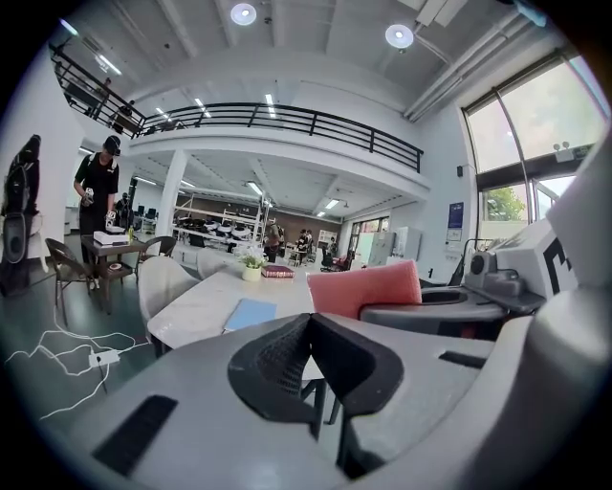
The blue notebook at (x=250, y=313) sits 48.3 centimetres from the camera.
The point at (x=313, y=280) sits 13.6 centimetres from the camera.
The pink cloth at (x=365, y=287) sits 11.1 centimetres from the camera.
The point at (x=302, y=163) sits 246.3 centimetres from the camera.
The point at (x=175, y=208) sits 238.1 centimetres from the camera.
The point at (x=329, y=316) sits 10.2 centimetres from the camera.
